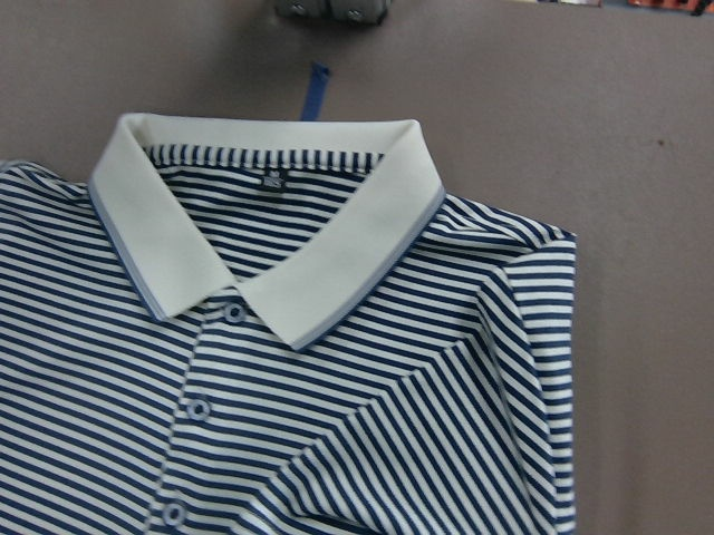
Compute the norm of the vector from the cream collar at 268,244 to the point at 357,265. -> 51 millimeters
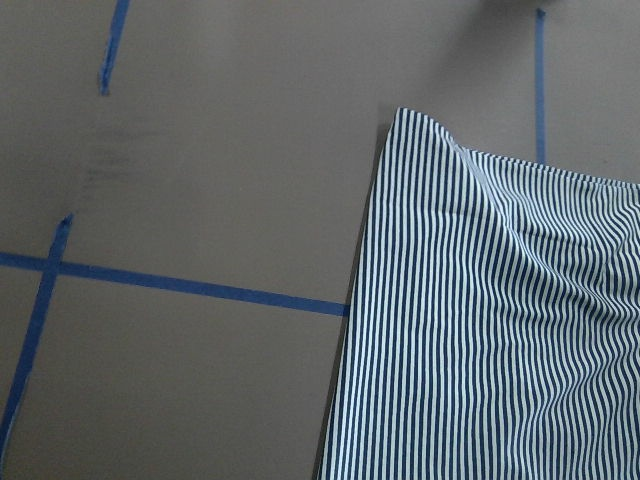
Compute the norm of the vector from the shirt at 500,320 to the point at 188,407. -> 261 millimeters
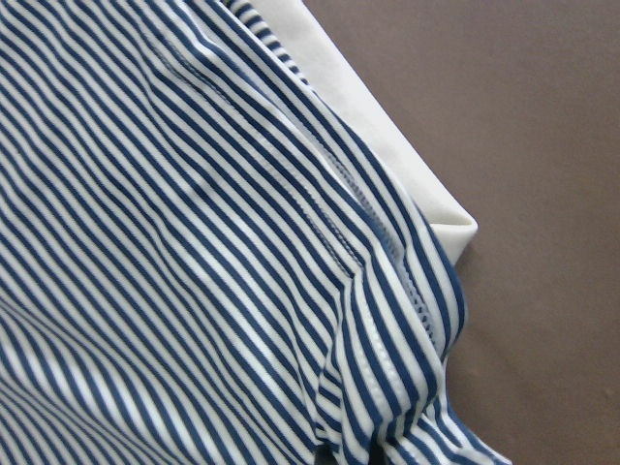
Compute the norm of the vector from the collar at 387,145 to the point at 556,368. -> 119 millimeters
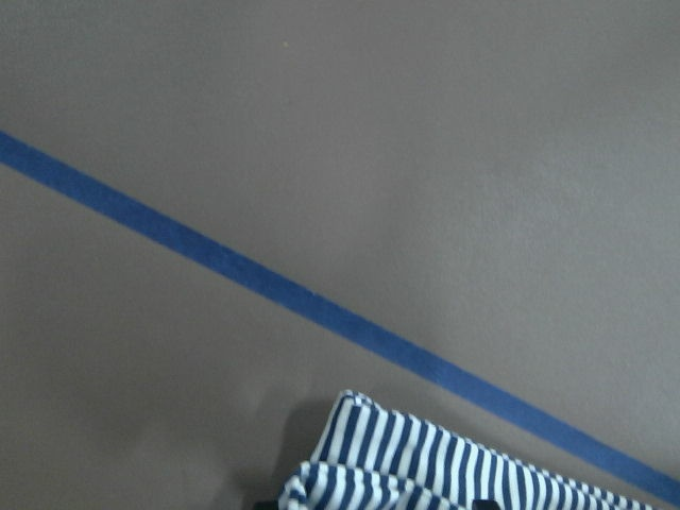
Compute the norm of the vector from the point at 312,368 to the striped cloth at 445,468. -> 58 millimeters
